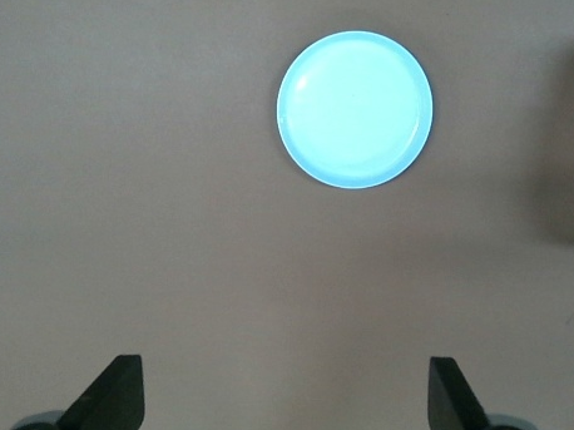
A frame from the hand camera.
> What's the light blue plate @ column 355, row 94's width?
About 18.5 cm
